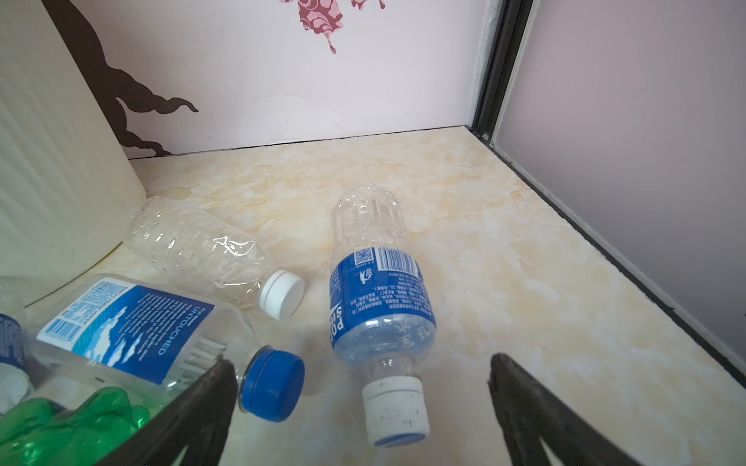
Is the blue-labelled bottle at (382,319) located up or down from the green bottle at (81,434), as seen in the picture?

Up.

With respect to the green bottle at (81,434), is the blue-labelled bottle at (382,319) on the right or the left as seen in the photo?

Right.

